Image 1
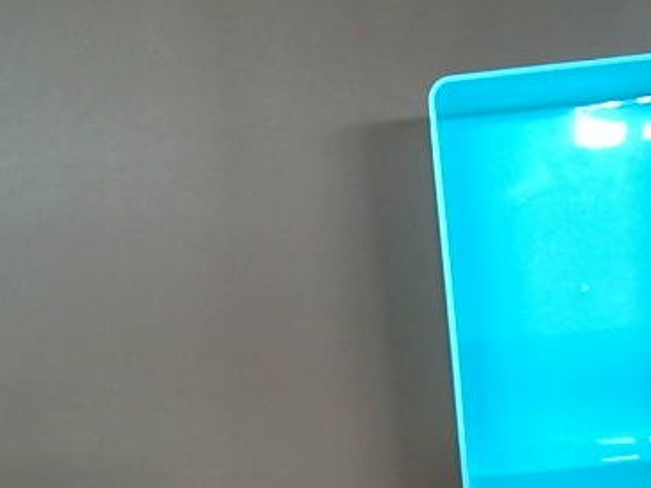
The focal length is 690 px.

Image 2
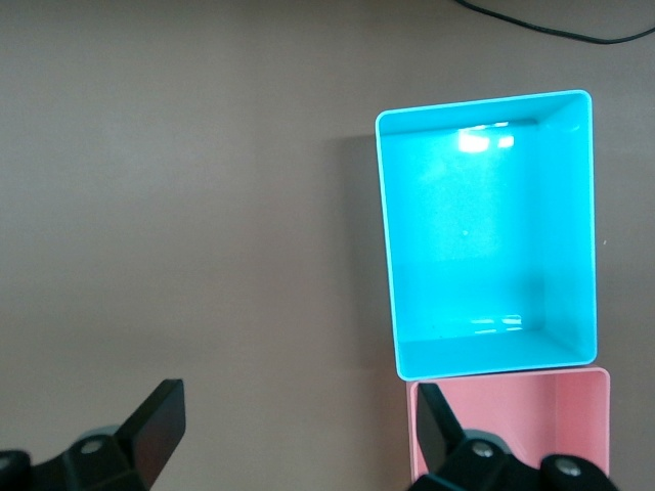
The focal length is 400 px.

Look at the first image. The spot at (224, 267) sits 56.5 centimeters from the camera.
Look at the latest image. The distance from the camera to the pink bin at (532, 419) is 58.1 centimeters.
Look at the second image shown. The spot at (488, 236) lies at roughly 55.6 centimeters from the camera.
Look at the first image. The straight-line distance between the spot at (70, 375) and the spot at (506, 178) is 39.4 centimeters.
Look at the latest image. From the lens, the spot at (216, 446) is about 59.8 centimeters away.
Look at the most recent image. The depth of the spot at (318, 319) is 57.3 centimeters.
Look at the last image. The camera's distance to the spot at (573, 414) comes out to 54.7 centimeters.
